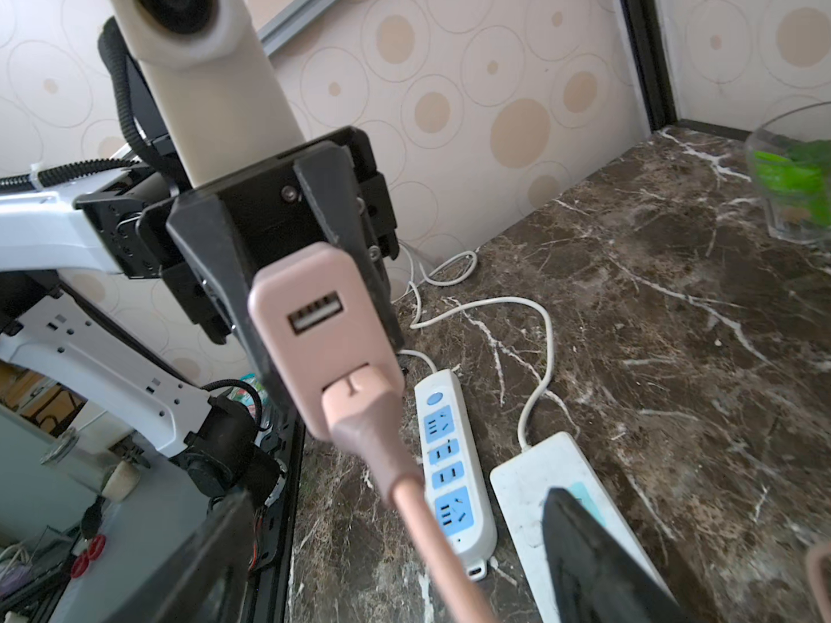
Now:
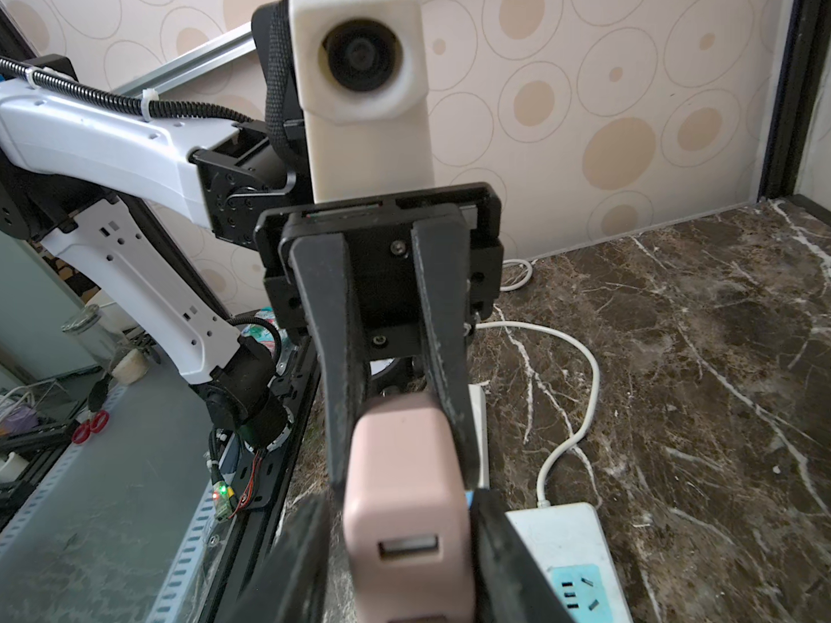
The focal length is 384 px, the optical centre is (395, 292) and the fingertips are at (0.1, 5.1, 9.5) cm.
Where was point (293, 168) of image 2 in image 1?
[174, 182]
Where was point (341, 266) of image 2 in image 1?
[220, 216]
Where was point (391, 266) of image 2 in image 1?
[287, 214]
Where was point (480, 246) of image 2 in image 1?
[363, 179]
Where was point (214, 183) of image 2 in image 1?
[103, 221]
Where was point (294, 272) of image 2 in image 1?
[178, 241]
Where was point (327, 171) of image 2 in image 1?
[191, 142]
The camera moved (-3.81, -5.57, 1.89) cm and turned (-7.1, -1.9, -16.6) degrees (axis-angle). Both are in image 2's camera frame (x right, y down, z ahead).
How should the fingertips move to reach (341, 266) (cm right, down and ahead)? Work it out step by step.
In image 1: (220, 216)
Lens distortion: small
Without the rotation = (220, 216) rotated by (7.1, 1.9, 16.6) degrees = (265, 120)
Disparity in y = 120 - 266 = -146 px
Pixels from centre = 120 - 292 = -172 px
Depth = (focal length * move down - pixels from centre * move ahead) / disparity = (384 * (-5.57) - (-172) * 1.89) / (-146) = (-2138.88 - (-325.08)) / (-146) = -1813.8 / (-146) = 12.4 cm
Right of the camera = (x - centre x) * depth / focal length = (341 - 395) * 12.4 / 384 = -1.7 cm
Down from the camera = (y - centre y) * depth / focal length = (266 - 292) * 12.4 / 384 = -0.8 cm
From the fingertips = (right, down, depth) - fingertips = (-1.7, -0.8, 12.4) - (0.1, 5.1, 9.5) = (-1.8, -5.9, 2.9) cm
Is that point where the fingertips would close? no
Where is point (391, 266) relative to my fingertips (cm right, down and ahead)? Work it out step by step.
In image 1: (287, 214)
Lens distortion: small
Without the rotation = (287, 214) rotated by (7.1, 1.9, 16.6) degrees = (331, 137)
Disparity in y = 137 - 266 = -129 px
Pixels from centre = 137 - 292 = -155 px
Depth = (focal length * move down - pixels from centre * move ahead) / disparity = (384 * (-5.57) - (-155) * 1.89) / (-129) = (-2138.88 - (-292.95)) / (-129) = -1845.93 / (-129) = 14.3 cm
Right of the camera = (x - centre x) * depth / focal length = (391 - 395) * 14.3 / 384 = -0.1 cm
Down from the camera = (y - centre y) * depth / focal length = (266 - 292) * 14.3 / 384 = -1.0 cm
From the fingertips = (right, down, depth) - fingertips = (-0.1, -1.0, 14.3) - (0.1, 5.1, 9.5) = (-0.2, -6.1, 4.8) cm
Is that point where the fingertips would close? no
